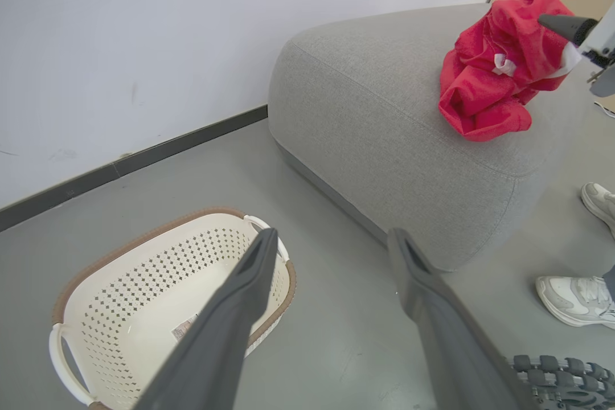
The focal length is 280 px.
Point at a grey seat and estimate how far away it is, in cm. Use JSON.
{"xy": [365, 135], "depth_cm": 48.1}
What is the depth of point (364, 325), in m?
0.533
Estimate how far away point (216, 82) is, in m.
0.725
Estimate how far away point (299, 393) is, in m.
0.449
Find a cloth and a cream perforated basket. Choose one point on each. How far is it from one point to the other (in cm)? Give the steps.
Cloth: at (509, 61), depth ≈ 34.9 cm
Cream perforated basket: at (135, 298), depth ≈ 47.0 cm
Offset across the image ≈ 66.1 cm
Depth offset = 47.0 − 34.9 = 12.1 cm
Distance = √(offset across the image² + depth offset²) = √(66.1² + 12.1²) = 67.2 cm
